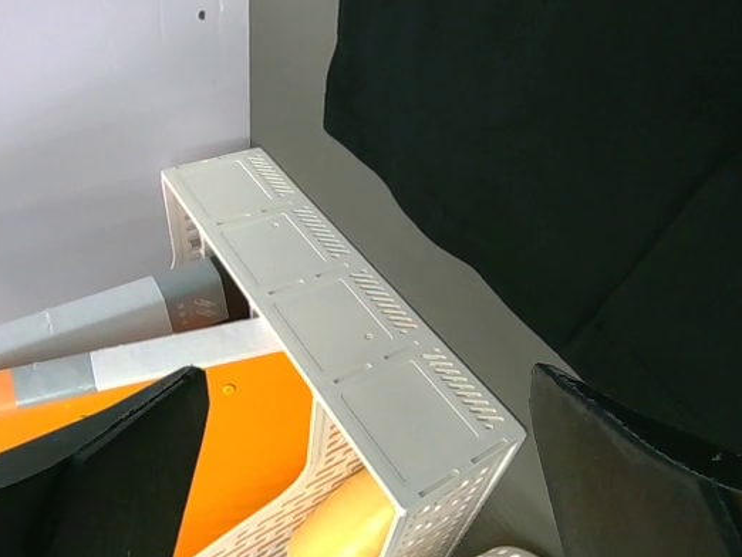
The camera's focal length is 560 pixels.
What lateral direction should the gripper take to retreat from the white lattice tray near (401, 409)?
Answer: Left
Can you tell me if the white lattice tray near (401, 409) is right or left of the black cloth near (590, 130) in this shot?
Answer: Left
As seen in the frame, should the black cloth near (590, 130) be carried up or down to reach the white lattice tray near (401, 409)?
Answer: Down
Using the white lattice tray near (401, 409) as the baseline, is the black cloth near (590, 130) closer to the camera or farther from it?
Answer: Closer
